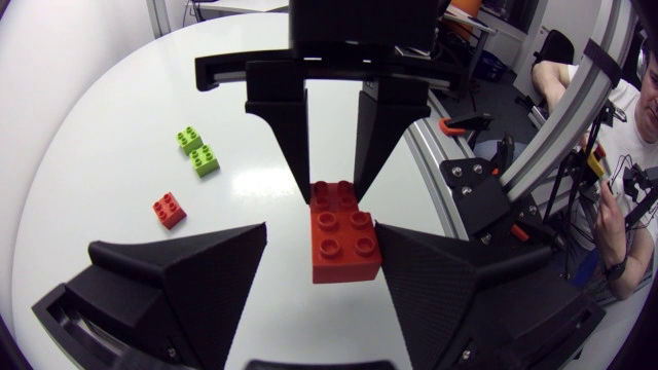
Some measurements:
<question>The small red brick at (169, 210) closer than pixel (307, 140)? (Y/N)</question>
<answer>N</answer>
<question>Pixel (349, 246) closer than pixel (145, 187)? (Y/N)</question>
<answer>Y</answer>
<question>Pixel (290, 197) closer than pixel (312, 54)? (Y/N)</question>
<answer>N</answer>
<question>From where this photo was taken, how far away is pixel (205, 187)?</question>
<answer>271 millimetres</answer>
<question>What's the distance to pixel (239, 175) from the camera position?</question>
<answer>285 millimetres</answer>
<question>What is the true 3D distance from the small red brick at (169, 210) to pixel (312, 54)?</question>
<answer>235 millimetres</answer>
